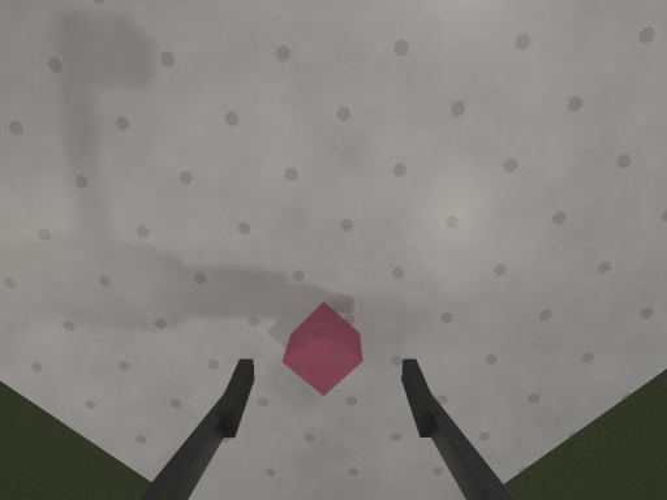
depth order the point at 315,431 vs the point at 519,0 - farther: the point at 315,431
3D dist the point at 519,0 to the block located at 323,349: 25 cm
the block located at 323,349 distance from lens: 22 cm
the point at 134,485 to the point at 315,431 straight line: 147 cm
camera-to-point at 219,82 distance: 22 cm
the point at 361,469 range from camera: 30 cm
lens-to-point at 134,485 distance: 129 cm
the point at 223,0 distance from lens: 21 cm
